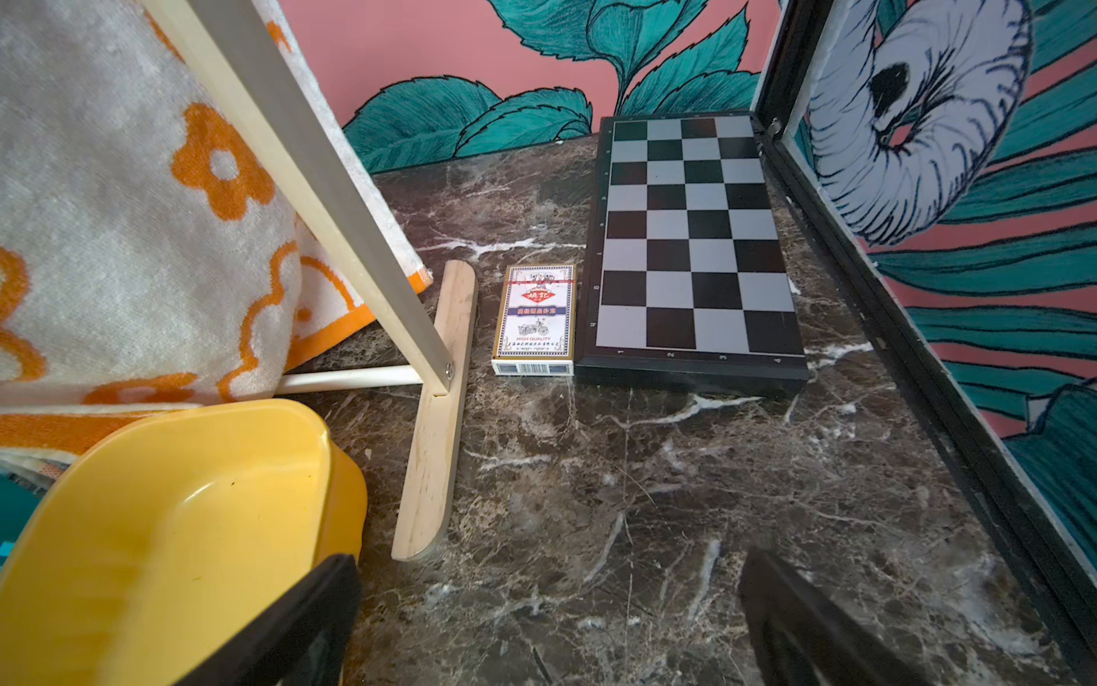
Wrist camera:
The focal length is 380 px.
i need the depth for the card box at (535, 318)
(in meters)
Somewhere near 0.288 meters.
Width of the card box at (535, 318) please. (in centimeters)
5.5 centimeters
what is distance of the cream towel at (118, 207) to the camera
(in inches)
Looks like 6.4 inches.
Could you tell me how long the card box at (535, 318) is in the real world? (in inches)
Roughly 3.4 inches.
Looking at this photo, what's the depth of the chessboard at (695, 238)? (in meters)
0.293 meters.
